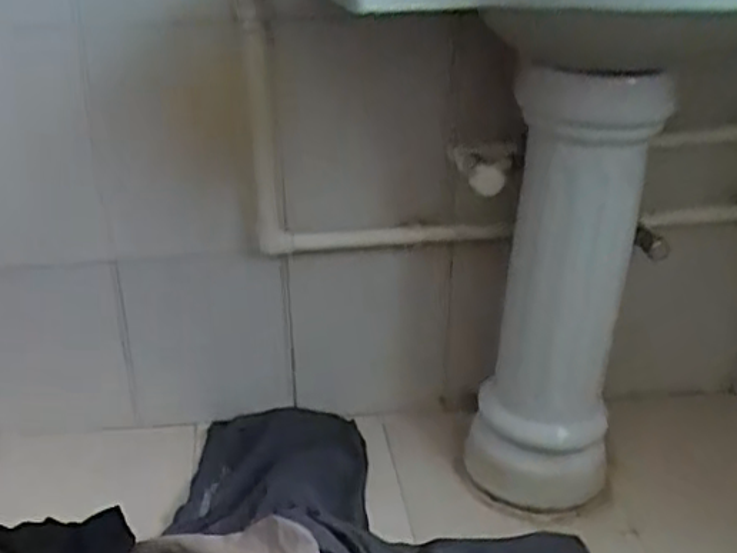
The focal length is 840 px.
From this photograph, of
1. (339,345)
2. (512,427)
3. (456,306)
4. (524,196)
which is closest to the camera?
(524,196)

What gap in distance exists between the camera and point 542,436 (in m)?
1.159

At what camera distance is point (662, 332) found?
124.6cm

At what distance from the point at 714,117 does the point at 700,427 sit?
452 millimetres

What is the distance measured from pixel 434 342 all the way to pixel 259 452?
376mm

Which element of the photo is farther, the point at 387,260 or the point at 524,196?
the point at 387,260

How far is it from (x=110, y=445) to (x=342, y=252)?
464 mm

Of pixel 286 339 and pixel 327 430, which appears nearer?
pixel 327 430

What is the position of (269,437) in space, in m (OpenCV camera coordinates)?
(-0.146, 0.237, 1.226)

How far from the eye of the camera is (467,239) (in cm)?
120.8

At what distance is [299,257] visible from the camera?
49.25 inches

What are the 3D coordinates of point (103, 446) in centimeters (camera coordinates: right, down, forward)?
(-40.0, 25.7, 124.5)

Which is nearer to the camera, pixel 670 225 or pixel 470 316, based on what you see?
pixel 670 225

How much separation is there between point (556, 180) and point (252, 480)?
57.3cm

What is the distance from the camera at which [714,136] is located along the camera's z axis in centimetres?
126.5

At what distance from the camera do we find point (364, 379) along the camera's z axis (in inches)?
60.43

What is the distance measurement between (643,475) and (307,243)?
0.574 meters

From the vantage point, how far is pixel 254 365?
1.502 m

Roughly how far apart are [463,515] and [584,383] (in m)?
0.261

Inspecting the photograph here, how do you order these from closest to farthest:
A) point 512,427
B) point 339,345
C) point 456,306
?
point 512,427, point 456,306, point 339,345

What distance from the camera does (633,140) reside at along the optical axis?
3.088 ft

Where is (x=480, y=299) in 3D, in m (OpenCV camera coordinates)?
(0.171, 0.035, 1.297)

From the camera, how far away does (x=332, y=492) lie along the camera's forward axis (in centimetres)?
113.3
